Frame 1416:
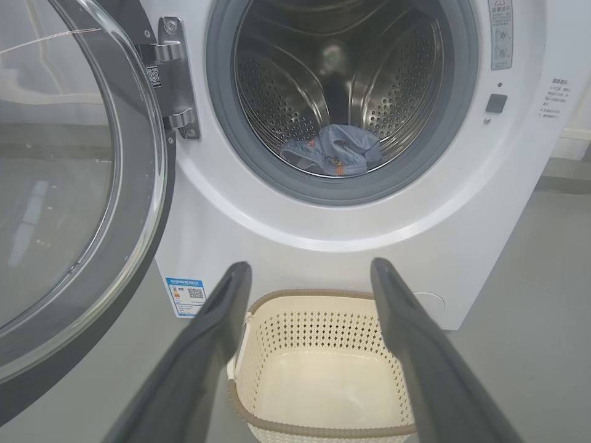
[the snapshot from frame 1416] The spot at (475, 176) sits 40.6 cm from the camera.
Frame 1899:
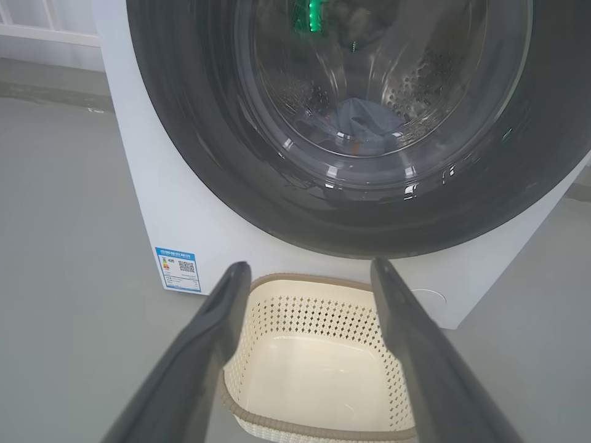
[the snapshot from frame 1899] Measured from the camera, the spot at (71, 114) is 96.7 cm away.
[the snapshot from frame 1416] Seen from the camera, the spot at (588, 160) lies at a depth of 126.8 cm.
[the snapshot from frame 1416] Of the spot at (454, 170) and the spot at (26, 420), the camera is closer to the spot at (454, 170).
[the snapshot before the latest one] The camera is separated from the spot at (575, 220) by 97.0 cm.
